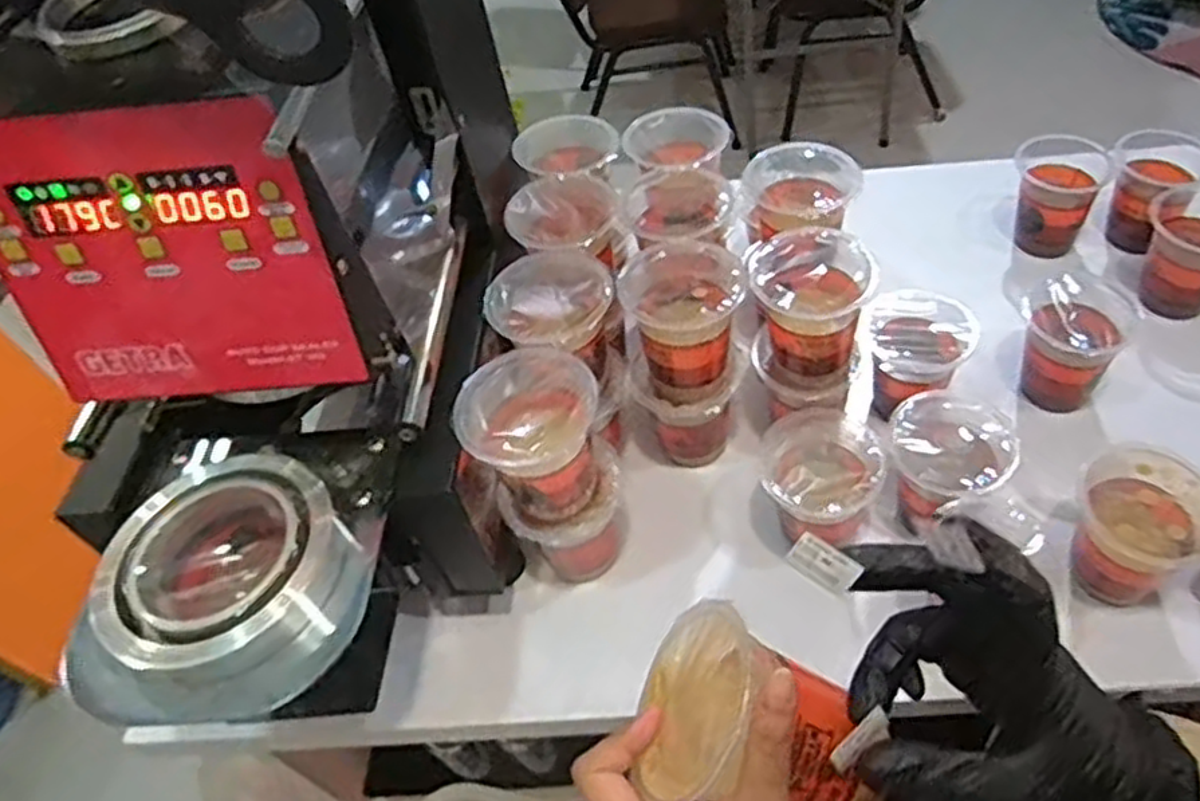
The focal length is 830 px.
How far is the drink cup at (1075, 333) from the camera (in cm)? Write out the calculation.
Opposite edges: (1072, 270), (1072, 413)
Actual size ≈ 12.3 cm
Size in pixels = 413 - 270 = 143 px
Distance from the camera = focal length × actual size / size in pixels = 830 × 12.3 / 143 = 71.4 cm
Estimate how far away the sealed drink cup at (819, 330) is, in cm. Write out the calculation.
Opposite edges: (811, 227), (811, 405)
Actual size ≈ 13.6 cm
Size in pixels = 405 - 227 = 178 px
Distance from the camera = focal length × actual size / size in pixels = 830 × 13.6 / 178 = 63.4 cm
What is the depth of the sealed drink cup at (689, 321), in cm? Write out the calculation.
Opposite edges: (681, 240), (681, 403)
Actual size ≈ 12.4 cm
Size in pixels = 403 - 240 = 163 px
Distance from the camera = focal length × actual size / size in pixels = 830 × 12.4 / 163 = 63.1 cm
